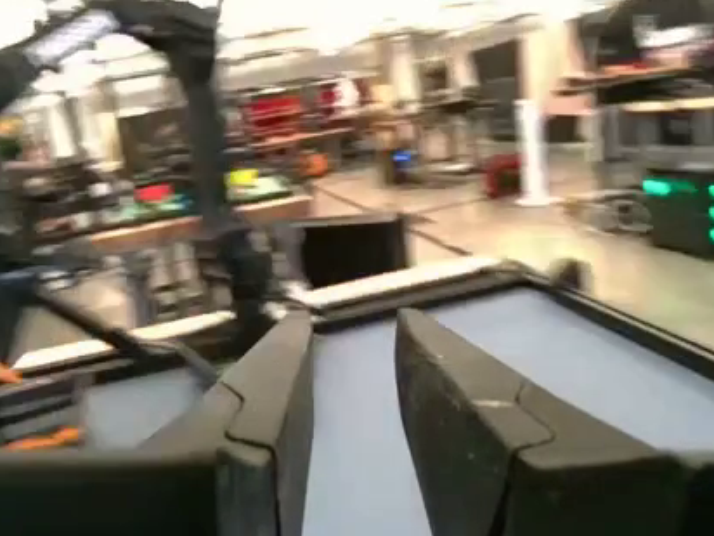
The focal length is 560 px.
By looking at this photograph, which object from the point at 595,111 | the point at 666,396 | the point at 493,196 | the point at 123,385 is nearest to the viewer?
the point at 666,396

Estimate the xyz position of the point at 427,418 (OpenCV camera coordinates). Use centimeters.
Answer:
(1.0, 2.3, 8.9)

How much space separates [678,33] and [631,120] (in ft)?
1.811

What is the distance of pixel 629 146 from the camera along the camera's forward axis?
3876 mm

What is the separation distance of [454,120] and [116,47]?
176.17 inches

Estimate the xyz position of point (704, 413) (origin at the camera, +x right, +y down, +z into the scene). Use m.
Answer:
(0.272, 0.115, 0.477)

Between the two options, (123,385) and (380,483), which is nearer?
(380,483)

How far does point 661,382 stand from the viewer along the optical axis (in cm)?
53.1

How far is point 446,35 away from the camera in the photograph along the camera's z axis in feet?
14.972

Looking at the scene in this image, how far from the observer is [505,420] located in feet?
0.222

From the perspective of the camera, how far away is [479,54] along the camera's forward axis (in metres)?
4.582

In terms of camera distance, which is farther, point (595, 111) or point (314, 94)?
point (314, 94)

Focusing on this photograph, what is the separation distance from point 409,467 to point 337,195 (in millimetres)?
4293

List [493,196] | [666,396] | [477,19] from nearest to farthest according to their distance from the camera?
[666,396] < [477,19] < [493,196]

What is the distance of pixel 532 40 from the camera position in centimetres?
421.7

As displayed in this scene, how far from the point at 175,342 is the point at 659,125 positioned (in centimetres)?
374.4

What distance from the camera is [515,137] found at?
4613mm

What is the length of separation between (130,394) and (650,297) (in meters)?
2.780

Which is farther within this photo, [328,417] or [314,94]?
[314,94]

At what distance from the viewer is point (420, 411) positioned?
93 millimetres

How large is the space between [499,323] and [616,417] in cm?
23.5

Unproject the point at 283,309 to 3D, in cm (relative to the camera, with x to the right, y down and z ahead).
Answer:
(-9.4, 5.2, 70.4)

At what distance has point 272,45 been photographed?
4.304 m
